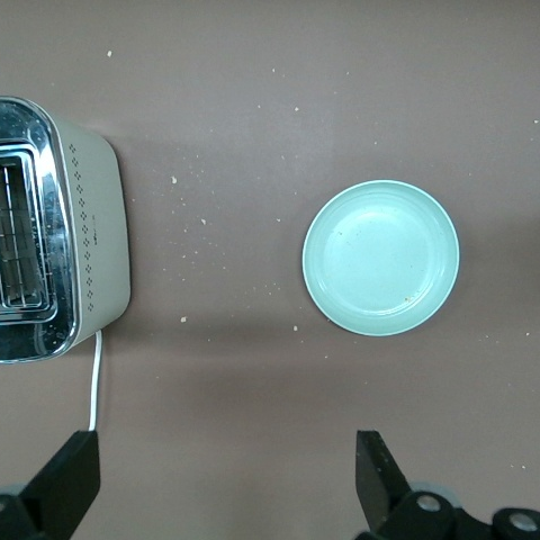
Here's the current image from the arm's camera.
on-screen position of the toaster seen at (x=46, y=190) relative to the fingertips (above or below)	above
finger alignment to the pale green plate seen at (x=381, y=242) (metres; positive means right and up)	+0.172, +0.069
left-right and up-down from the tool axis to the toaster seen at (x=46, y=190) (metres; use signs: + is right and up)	-0.180, +0.118
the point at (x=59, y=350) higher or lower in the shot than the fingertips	higher
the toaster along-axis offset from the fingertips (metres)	0.238
